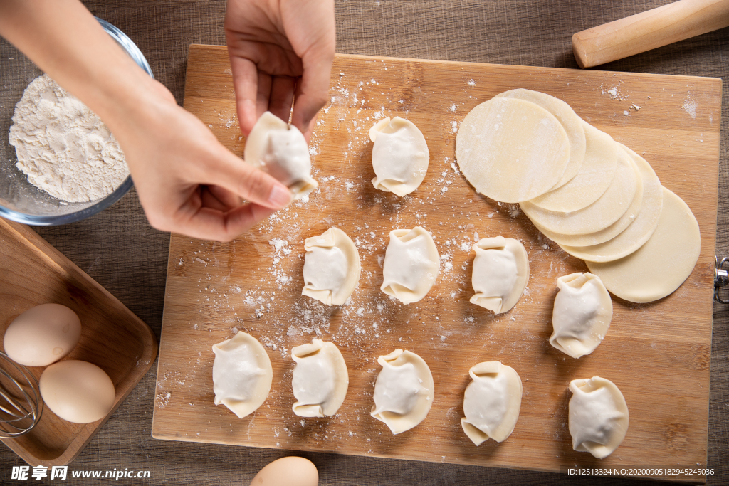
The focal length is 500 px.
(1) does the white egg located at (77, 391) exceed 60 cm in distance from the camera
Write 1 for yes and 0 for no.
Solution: 0
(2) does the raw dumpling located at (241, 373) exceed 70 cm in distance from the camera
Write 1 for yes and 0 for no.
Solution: 0
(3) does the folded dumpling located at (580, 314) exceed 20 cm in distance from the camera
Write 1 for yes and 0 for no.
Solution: 1
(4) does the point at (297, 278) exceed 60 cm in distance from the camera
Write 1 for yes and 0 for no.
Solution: 0
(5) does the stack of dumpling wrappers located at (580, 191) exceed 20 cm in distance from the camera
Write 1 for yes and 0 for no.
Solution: 1
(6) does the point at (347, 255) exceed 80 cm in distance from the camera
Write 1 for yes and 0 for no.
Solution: 0
